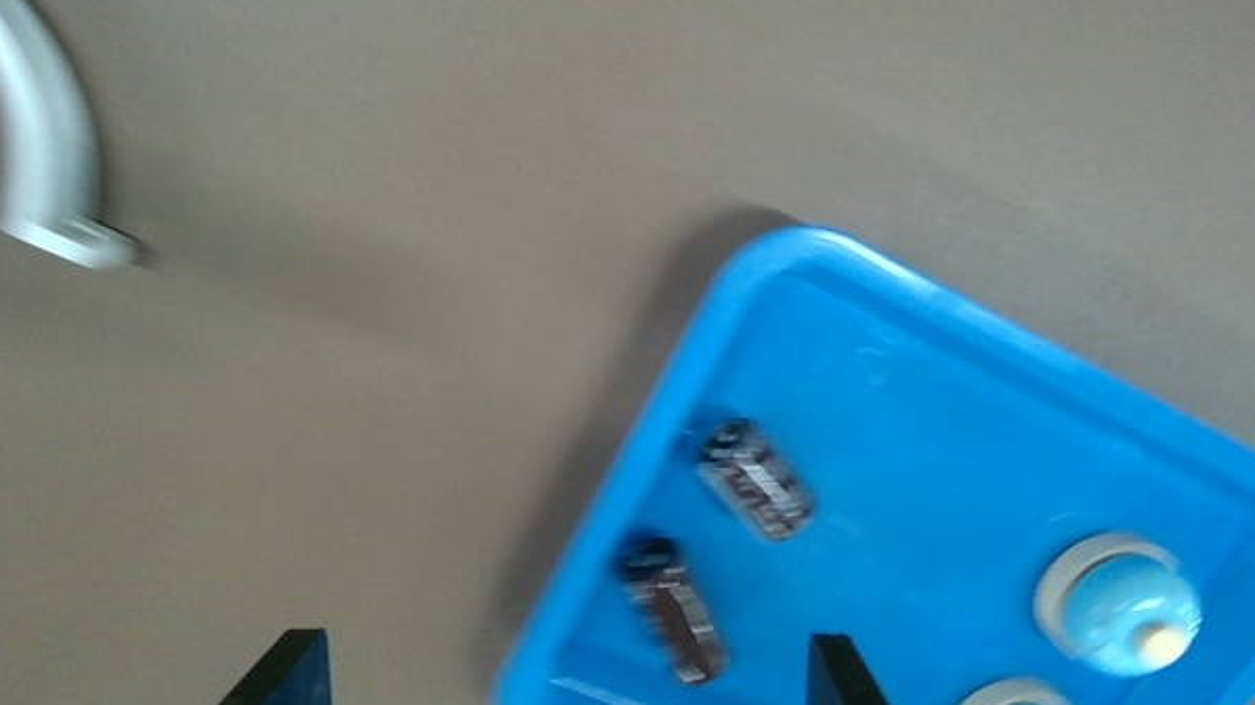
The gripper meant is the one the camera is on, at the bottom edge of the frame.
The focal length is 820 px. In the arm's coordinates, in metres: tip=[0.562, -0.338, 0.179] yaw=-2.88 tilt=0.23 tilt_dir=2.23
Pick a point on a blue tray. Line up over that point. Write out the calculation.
Blue tray: at (960, 445)
Where the gripper would land: (554, 392)
Gap right in the picture ≈ 0.177 m
Gap up in the picture ≈ -0.033 m
Picture right, in the arm's axes = (cos(yaw), sin(yaw)) = (cos(-2.88), sin(-2.88)) = (-0.966, -0.259)
Picture up, in the arm's axes = (-sin(yaw), cos(yaw)) = (0.259, -0.966)
Move = gap right * picture right + gap up * picture up = 0.177 * (-0.966, -0.259) + (-0.033) * (0.259, -0.966) = (-0.180, -0.014) m
Target = tip + move = (0.562, -0.338) + (-0.180, -0.014) = (0.382, -0.352) m
Distance to move = sqrt((-0.180)^2 + (-0.014)^2) = 0.181 m
Lined up to begin with (within 0.02 m)? 0.181 >= 0.02, so no
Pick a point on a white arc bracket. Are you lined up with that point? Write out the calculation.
White arc bracket: at (51, 187)
Where the gripper would land: (554, 392)
Gap right in the picture ≈ -0.169 m
Gap up in the picture ≈ 0.091 m
Picture right, in the arm's axes = (cos(yaw), sin(yaw)) = (cos(-2.88), sin(-2.88)) = (-0.966, -0.259)
Picture up, in the arm's axes = (-sin(yaw), cos(yaw)) = (0.259, -0.966)
Move = gap right * picture right + gap up * picture up = -0.169 * (-0.966, -0.259) + 0.091 * (0.259, -0.966) = (0.187, -0.044) m
Target = tip + move = (0.562, -0.338) + (0.187, -0.044) = (0.749, -0.382) m
Distance to move = sqrt(0.187^2 + (-0.044)^2) = 0.192 m
Lined up (within 0.02 m)? 0.192 >= 0.02, so no
